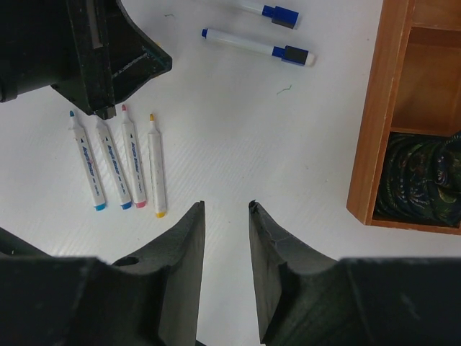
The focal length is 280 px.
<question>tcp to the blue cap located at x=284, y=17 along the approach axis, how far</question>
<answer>0.195 m.</answer>
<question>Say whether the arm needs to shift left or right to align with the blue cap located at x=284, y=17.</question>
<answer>Right.</answer>
